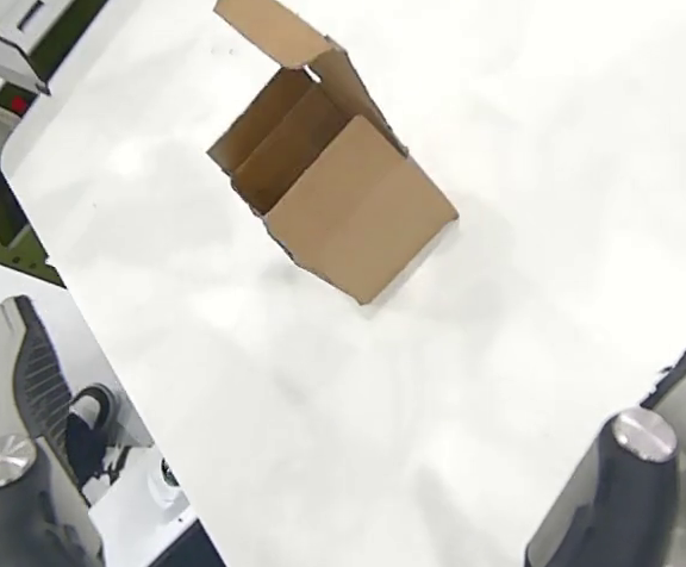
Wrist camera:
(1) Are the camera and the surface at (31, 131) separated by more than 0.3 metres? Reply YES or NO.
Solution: YES
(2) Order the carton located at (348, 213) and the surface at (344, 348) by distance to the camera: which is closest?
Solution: carton located at (348, 213)
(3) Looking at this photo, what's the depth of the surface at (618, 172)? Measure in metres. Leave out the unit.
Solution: 0.306
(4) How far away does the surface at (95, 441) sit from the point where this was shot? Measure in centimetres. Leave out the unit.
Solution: 114.5
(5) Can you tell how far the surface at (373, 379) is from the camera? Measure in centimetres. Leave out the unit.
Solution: 34.5
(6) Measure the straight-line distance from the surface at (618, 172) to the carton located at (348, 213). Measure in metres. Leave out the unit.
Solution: 0.151
